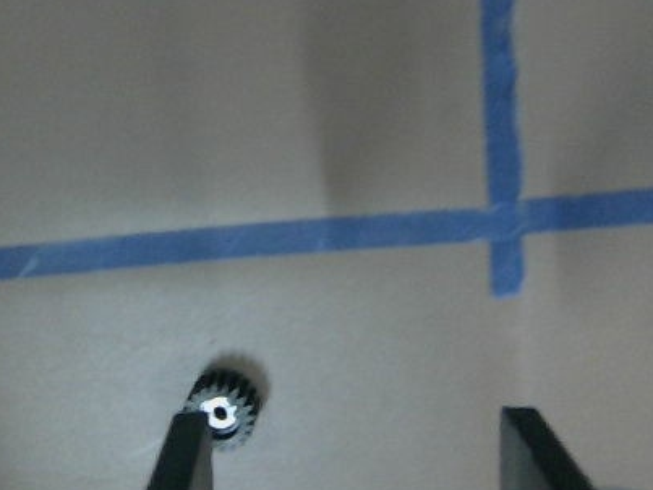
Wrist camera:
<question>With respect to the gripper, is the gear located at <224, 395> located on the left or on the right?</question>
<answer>Left</answer>
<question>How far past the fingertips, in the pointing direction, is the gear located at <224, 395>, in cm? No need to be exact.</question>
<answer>~7 centimeters</answer>
